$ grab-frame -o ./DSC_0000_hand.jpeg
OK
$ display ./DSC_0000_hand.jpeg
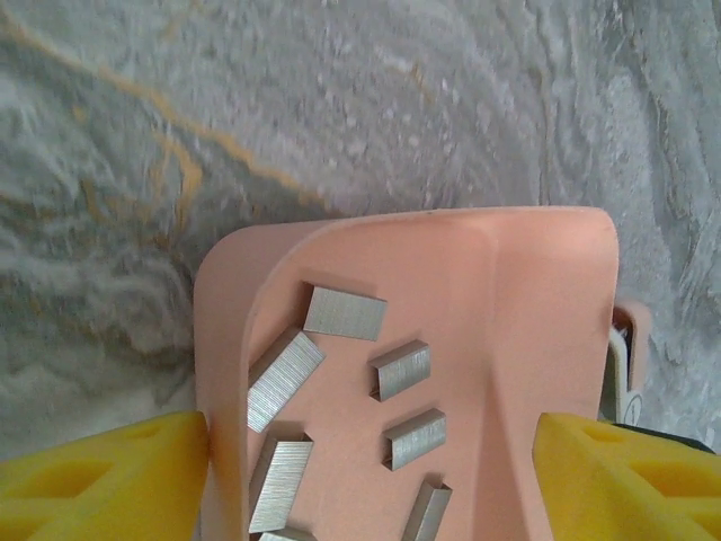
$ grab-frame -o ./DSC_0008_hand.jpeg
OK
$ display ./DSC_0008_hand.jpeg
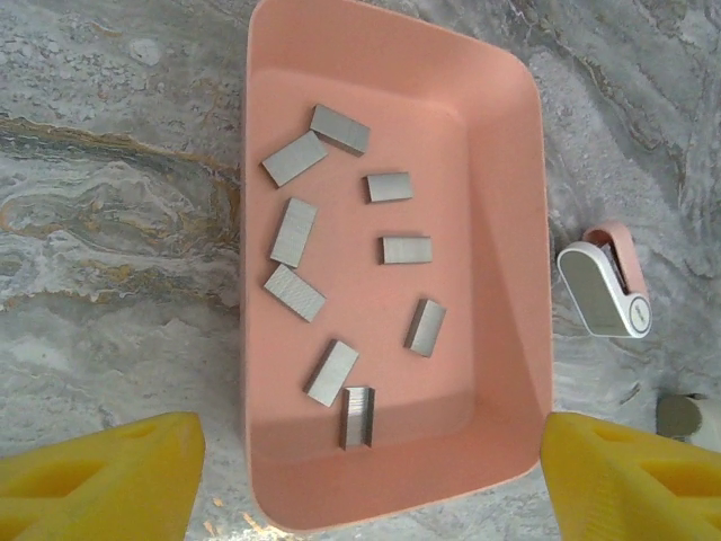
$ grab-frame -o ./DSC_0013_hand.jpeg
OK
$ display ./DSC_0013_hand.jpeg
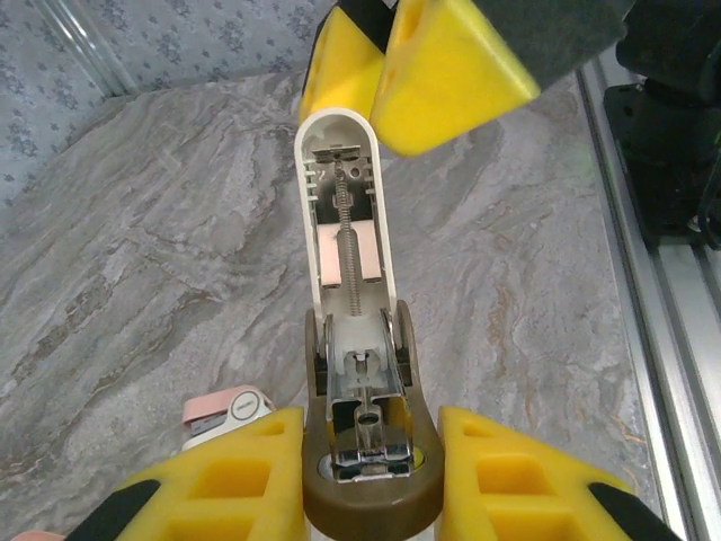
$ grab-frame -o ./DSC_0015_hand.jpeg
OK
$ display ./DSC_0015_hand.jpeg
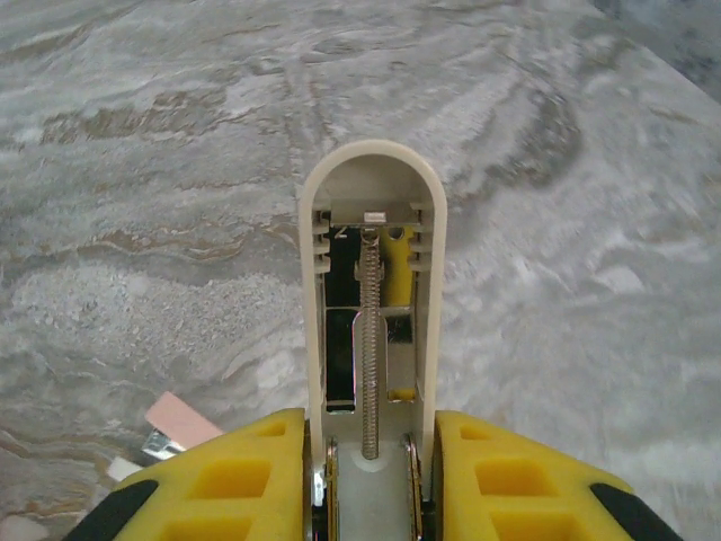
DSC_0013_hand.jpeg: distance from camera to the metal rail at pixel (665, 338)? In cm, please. The estimated depth of the metal rail at pixel (665, 338) from the camera is 29.0 cm.
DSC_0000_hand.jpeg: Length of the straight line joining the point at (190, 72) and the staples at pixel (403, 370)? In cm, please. Going straight from the point at (190, 72) to the staples at pixel (403, 370) covers 10.4 cm.
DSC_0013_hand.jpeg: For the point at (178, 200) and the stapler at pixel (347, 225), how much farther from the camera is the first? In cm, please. The camera's distance to the point at (178, 200) is greater than its distance to the stapler at pixel (347, 225) by 39.3 cm.
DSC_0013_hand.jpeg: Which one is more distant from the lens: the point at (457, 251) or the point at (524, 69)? Of the point at (457, 251) and the point at (524, 69), the one farther from the camera is the point at (457, 251).
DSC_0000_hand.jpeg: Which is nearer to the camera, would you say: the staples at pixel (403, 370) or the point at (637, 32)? Comparing the staples at pixel (403, 370) and the point at (637, 32), the smaller distance from the camera belongs to the staples at pixel (403, 370).
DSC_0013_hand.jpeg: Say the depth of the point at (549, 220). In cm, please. The scene depth at the point at (549, 220) is 37.0 cm.
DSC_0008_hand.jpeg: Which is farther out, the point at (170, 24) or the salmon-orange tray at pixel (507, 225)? Given the point at (170, 24) and the salmon-orange tray at pixel (507, 225), the farther one from the lens is the salmon-orange tray at pixel (507, 225).
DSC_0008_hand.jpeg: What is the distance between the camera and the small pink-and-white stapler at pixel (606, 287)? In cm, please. The small pink-and-white stapler at pixel (606, 287) sits 24.0 cm from the camera.
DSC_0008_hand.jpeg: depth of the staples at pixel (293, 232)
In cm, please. The distance from the camera to the staples at pixel (293, 232) is 18.2 cm.
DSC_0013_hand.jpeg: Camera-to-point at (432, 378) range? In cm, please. The point at (432, 378) appears at a camera distance of 31.1 cm.
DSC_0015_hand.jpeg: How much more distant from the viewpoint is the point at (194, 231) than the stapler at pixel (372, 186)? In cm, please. The difference in camera distance, the point at (194, 231) minus the stapler at pixel (372, 186), is 20.0 cm.
